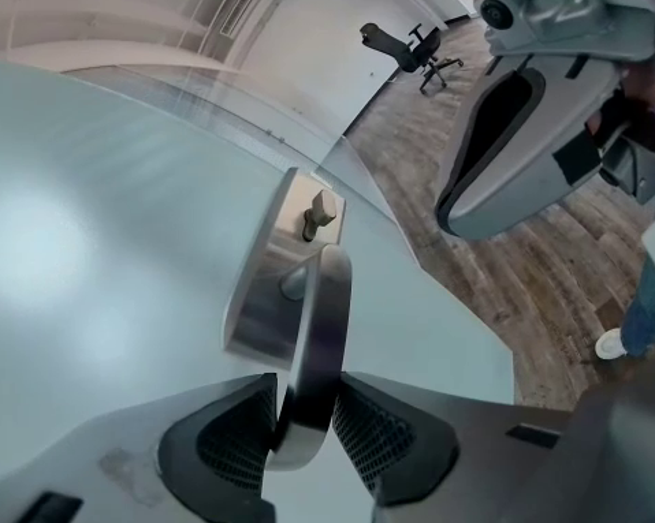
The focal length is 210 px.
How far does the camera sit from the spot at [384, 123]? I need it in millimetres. roughly 2590 millimetres
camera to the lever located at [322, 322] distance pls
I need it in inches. roughly 3.8 inches
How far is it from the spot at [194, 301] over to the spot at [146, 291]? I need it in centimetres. roughly 9.0 centimetres
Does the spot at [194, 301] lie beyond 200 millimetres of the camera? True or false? true
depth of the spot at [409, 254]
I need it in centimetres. roughly 130.9 centimetres
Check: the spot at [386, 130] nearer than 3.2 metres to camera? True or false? true
